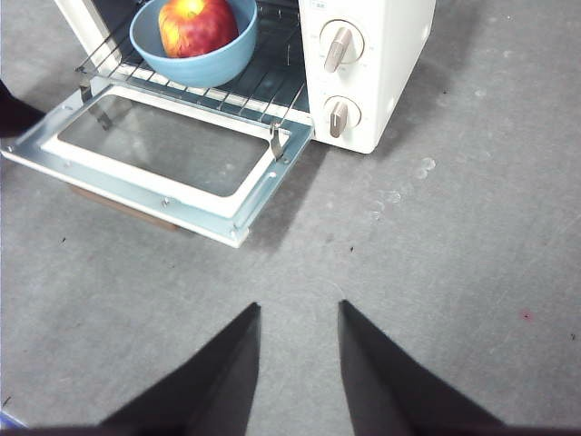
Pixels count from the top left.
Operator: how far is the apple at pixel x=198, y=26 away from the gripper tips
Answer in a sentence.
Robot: From the end effector fingertips to the apple at pixel x=198, y=26 it is 32.5 centimeters.
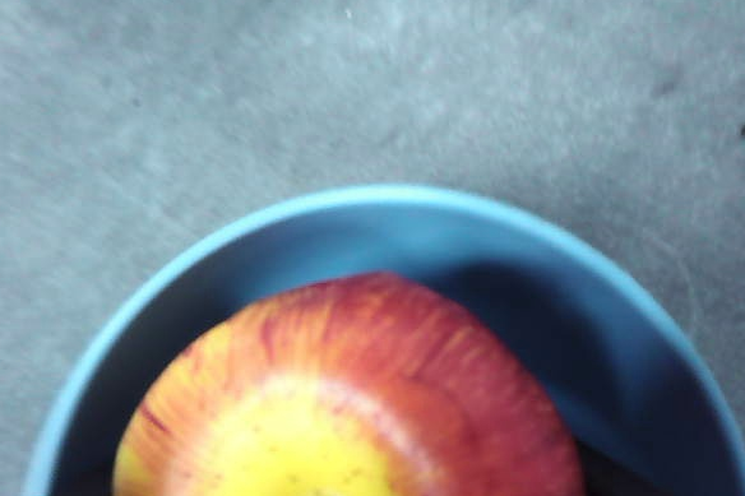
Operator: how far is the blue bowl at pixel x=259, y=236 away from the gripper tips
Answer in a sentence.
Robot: From the end effector fingertips to the blue bowl at pixel x=259, y=236 it is 4.7 centimeters.
